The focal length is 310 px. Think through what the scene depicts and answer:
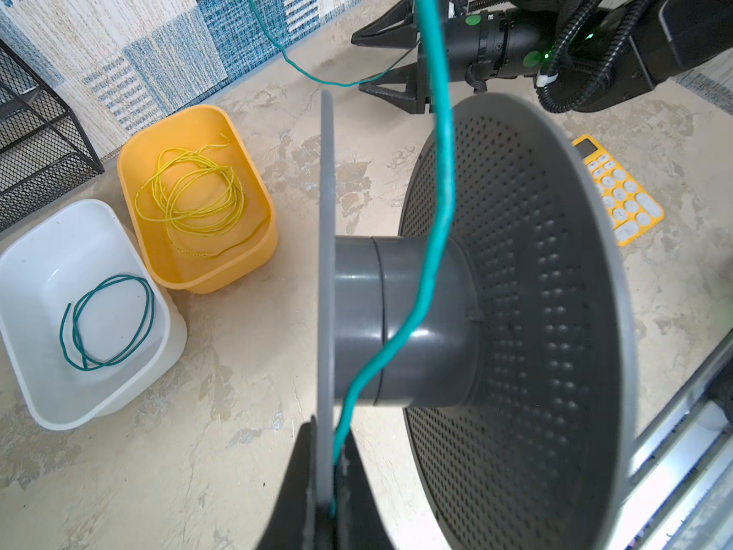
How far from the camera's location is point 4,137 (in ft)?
1.14

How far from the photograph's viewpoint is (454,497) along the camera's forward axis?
0.13 meters

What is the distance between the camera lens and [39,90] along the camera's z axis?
0.34 m

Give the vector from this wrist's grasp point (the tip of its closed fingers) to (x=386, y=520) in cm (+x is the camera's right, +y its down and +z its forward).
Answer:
(3.1, 18.5, 23.0)

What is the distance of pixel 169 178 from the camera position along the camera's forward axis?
1.429 feet

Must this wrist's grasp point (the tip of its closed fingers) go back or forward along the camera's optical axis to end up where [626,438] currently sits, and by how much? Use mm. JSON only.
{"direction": "back", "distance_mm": 22}

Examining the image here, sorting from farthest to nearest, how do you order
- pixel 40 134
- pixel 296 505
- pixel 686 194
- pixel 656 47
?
pixel 686 194
pixel 40 134
pixel 656 47
pixel 296 505

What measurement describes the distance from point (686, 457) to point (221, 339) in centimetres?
51.7

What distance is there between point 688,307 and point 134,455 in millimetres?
666

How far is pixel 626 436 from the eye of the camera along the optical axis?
0.240 feet

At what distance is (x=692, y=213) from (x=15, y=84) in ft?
2.88

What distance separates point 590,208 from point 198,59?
60.8 centimetres

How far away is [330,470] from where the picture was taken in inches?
2.64

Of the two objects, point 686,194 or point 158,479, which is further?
point 686,194

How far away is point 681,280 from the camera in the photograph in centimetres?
42.4

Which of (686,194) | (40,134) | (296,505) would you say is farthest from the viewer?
(686,194)

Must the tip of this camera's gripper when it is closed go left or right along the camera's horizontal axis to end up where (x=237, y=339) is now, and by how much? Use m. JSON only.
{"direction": "left", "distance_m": 0.152}

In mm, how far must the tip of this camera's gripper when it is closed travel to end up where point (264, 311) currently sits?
317

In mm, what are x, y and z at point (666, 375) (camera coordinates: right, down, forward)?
(326, 103, 387)

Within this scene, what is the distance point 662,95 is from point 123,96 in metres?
0.83

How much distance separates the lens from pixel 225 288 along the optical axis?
394mm

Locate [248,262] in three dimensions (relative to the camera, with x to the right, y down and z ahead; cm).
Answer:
(-14.6, -1.4, 36.1)

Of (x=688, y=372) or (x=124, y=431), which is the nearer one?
(x=124, y=431)

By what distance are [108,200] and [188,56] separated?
254 millimetres

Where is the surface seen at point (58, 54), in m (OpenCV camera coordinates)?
(-0.408, -0.273, 0.351)

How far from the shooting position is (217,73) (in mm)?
510

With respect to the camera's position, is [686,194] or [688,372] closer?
[688,372]
